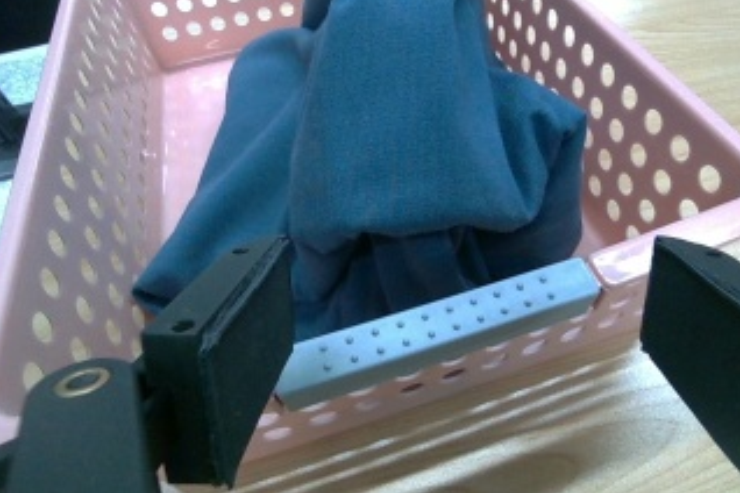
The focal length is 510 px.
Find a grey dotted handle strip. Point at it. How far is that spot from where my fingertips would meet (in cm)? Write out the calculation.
Where the fingertips would meet: pixel (468, 268), depth ≈ 11.4 cm
Grey dotted handle strip: pixel (445, 329), depth ≈ 11.5 cm
Forward = object depth − fingertip depth = 11.5 − 11.4 = 0.1 cm
Right of the fingertips ≈ -0.5 cm
Down from the fingertips ≈ 1.4 cm
Straight-line distance = √(forward² + right² + down²) = √(0.1² + (-0.5)² + 1.4²) = 1.5 cm
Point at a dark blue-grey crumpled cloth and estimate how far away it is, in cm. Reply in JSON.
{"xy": [422, 131], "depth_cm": 13.4}
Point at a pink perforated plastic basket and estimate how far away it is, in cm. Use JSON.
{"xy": [678, 154], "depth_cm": 17.1}
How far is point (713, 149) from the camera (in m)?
0.156
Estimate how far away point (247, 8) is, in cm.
32.3
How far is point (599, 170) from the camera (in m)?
0.217
